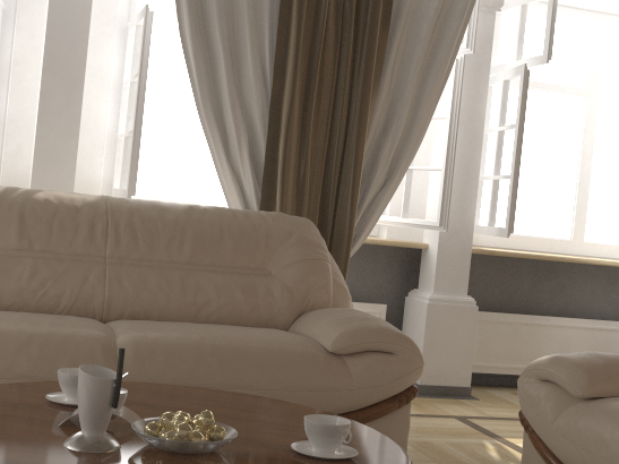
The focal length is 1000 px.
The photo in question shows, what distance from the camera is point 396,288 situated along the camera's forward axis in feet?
18.7

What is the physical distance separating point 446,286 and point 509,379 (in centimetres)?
91

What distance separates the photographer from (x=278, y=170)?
4567 millimetres

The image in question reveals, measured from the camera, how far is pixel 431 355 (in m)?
5.32

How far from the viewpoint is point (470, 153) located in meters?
5.38

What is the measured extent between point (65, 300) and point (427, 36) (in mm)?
2262

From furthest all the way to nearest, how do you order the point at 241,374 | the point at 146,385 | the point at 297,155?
1. the point at 297,155
2. the point at 241,374
3. the point at 146,385

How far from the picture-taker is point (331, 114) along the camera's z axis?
472 cm

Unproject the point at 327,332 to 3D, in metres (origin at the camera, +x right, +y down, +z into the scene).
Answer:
(0.06, 0.35, 3.49)

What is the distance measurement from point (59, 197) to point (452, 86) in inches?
88.2

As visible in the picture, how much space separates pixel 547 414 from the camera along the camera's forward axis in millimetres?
3066

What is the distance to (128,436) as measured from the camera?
2194 millimetres

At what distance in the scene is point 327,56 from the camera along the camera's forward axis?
4681mm

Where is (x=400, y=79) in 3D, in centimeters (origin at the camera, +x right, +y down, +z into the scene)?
(44, -74, 489)

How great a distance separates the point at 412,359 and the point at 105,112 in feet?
8.06

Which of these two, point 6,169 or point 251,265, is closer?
point 251,265

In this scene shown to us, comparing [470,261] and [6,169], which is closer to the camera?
[6,169]

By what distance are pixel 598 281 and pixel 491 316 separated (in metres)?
0.80

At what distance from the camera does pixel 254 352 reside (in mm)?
3307

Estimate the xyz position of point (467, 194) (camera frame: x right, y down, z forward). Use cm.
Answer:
(85, -20, 539)

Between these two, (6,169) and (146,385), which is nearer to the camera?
(146,385)

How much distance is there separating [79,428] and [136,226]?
1.64 metres

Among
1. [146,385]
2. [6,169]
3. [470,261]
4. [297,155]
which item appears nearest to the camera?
[146,385]
